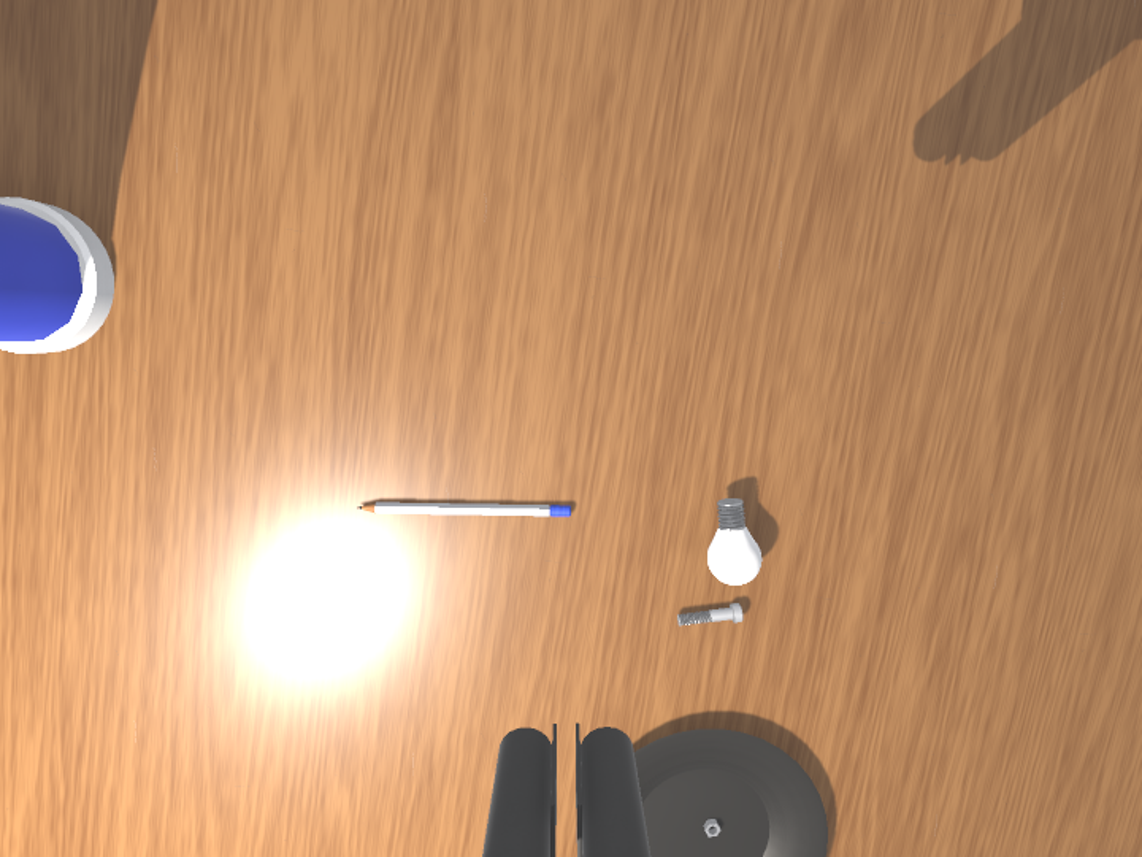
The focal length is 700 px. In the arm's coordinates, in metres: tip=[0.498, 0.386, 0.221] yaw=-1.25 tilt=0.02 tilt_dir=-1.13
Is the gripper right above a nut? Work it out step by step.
Nut: at (712, 824)
Where the gripper would land: (555, 496)
Gap right in the picture: about 0.107 m
Gap up in the picture: about -0.232 m
Picture right, in the arm's axes = (cos(yaw), sin(yaw)) = (cos(-1.25), sin(-1.25)) = (0.315, -0.949)
Picture up, in the arm's axes = (-sin(yaw), cos(yaw)) = (0.949, 0.315)
Move = gap right * picture right + gap up * picture up = 0.107 * (0.315, -0.949) + (-0.232) * (0.949, 0.315) = (-0.186, -0.175) m
New position = tip + move = (0.498, 0.386) + (-0.186, -0.175) = (0.312, 0.211) m
Distance to move = sqrt((-0.186)^2 + (-0.175)^2) = 0.255 m
Lined up (within 0.02 m)? 0.255 >= 0.02, so no
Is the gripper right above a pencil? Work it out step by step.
Pencil: at (470, 510)
Where the gripper would land: (555, 496)
Gap right in the picture: about -0.054 m
Gap up in the picture: about -0.006 m
Picture right, in the arm's axes = (cos(yaw), sin(yaw)) = (cos(-1.25), sin(-1.25)) = (0.315, -0.949)
Picture up, in the arm's axes = (-sin(yaw), cos(yaw)) = (0.949, 0.315)
Move = gap right * picture right + gap up * picture up = -0.054 * (0.315, -0.949) + (-0.006) * (0.949, 0.315) = (-0.023, 0.049) m
New position = tip + move = (0.498, 0.386) + (-0.023, 0.049) = (0.475, 0.435) m
Distance to move = sqrt((-0.023)^2 + 0.049^2) = 0.054 m
Lined up (within 0.02 m)? 0.054 >= 0.02, so no
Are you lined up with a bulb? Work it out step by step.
Bulb: at (733, 546)
Where the gripper would land: (555, 496)
Gap right in the picture: about 0.111 m
Gap up in the picture: about -0.026 m
Picture right, in the arm's axes = (cos(yaw), sin(yaw)) = (cos(-1.25), sin(-1.25)) = (0.315, -0.949)
Picture up, in the arm's axes = (-sin(yaw), cos(yaw)) = (0.949, 0.315)
Move = gap right * picture right + gap up * picture up = 0.111 * (0.315, -0.949) + (-0.026) * (0.949, 0.315) = (0.010, -0.114) m
New position = tip + move = (0.498, 0.386) + (0.010, -0.114) = (0.508, 0.272) m
Distance to move = sqrt(0.010^2 + (-0.114)^2) = 0.114 m
Lined up (within 0.02 m)? 0.114 >= 0.02, so no
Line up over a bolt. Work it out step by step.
Bolt: at (712, 616)
Where the gripper would land: (555, 496)
Gap right in the picture: about 0.104 m
Gap up in the picture: about -0.080 m
Picture right, in the arm's axes = (cos(yaw), sin(yaw)) = (cos(-1.25), sin(-1.25)) = (0.315, -0.949)
Picture up, in the arm's axes = (-sin(yaw), cos(yaw)) = (0.949, 0.315)
Move = gap right * picture right + gap up * picture up = 0.104 * (0.315, -0.949) + (-0.080) * (0.949, 0.315) = (-0.043, -0.124) m
New position = tip + move = (0.498, 0.386) + (-0.043, -0.124) = (0.455, 0.262) m
Distance to move = sqrt((-0.043)^2 + (-0.124)^2) = 0.131 m
Lined up to begin with (within 0.02 m)? 0.131 >= 0.02, so no
